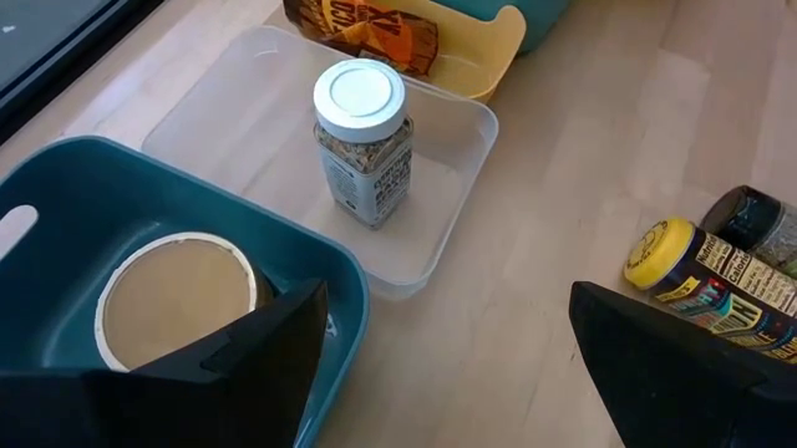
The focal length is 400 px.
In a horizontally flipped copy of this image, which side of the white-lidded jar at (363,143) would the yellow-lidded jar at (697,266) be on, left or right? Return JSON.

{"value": "left"}

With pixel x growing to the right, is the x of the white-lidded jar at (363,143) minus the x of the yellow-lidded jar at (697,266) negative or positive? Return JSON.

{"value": "negative"}

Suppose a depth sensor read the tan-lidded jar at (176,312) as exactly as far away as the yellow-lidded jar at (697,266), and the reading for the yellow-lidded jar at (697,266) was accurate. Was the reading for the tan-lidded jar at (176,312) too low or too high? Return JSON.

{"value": "too high"}

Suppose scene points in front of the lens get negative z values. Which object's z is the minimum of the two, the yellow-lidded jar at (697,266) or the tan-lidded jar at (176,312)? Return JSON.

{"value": "the yellow-lidded jar"}

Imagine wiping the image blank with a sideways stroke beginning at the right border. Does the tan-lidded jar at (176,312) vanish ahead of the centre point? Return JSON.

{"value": "no"}

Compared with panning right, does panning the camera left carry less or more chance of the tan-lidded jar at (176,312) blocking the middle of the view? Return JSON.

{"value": "more"}

